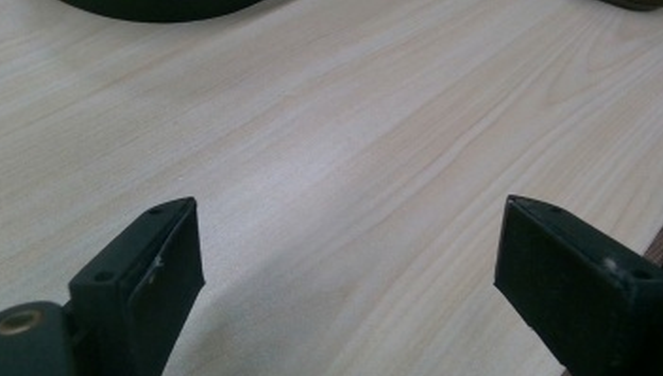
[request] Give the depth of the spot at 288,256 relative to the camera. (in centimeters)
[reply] 14.2cm
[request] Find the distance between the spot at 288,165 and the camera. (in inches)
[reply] 6.3in
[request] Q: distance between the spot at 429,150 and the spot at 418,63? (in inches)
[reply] 1.9in
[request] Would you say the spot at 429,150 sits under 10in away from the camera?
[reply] yes
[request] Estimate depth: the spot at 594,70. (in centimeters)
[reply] 22.4cm
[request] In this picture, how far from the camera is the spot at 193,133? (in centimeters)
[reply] 15.7cm
